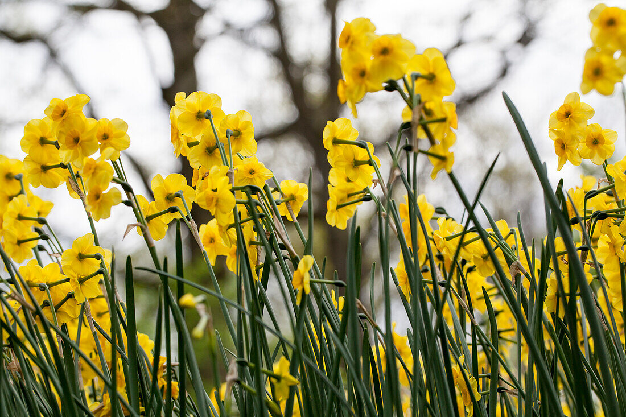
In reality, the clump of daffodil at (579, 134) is 7 centimetres wide.
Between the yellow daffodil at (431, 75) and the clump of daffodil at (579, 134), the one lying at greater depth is the clump of daffodil.
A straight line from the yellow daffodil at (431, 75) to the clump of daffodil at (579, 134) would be 22 centimetres long.
